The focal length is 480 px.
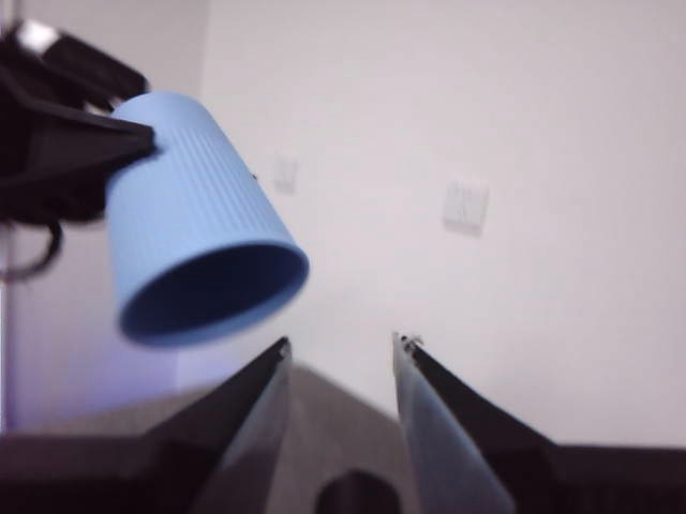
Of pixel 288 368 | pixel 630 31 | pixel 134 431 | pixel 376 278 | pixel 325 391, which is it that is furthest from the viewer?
pixel 325 391

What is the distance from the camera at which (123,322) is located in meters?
0.180

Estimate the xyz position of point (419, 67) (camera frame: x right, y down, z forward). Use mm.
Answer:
(126, -348, 898)

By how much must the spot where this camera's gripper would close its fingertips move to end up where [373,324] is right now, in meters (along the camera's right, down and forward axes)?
(0.049, 0.129, 0.936)

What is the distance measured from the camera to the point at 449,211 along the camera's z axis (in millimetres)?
898

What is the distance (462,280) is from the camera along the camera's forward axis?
913mm

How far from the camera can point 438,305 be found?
95.5 centimetres

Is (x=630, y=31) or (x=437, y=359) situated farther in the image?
(x=437, y=359)

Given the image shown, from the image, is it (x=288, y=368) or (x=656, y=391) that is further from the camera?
(x=656, y=391)

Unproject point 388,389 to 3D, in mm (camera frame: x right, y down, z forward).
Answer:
(82, 298, 1073)

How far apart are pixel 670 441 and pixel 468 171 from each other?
1.729ft

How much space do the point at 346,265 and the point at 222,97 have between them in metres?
0.561

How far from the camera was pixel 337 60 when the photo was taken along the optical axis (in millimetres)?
1005

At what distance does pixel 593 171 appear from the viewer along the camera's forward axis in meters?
0.743

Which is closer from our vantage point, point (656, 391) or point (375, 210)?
point (656, 391)

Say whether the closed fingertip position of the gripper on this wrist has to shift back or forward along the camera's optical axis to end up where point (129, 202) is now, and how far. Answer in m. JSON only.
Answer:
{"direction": "forward", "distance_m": 0.056}

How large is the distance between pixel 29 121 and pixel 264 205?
0.111 m

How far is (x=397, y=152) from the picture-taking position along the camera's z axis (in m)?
0.955

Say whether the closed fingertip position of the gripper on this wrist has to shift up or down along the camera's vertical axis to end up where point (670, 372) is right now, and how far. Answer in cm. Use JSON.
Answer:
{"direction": "down", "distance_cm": 14.6}

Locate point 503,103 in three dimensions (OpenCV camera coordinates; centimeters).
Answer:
(25.5, -25.6, 81.6)

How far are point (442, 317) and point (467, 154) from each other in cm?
31.8

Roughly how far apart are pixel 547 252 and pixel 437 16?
0.458 m

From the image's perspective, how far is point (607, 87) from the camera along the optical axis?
71.8 centimetres

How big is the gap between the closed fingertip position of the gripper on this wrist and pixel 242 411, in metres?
0.050

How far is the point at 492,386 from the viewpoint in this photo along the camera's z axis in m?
0.908

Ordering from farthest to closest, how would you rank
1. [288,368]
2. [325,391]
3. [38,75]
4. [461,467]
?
[325,391] → [38,75] → [288,368] → [461,467]

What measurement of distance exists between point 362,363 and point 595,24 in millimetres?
784
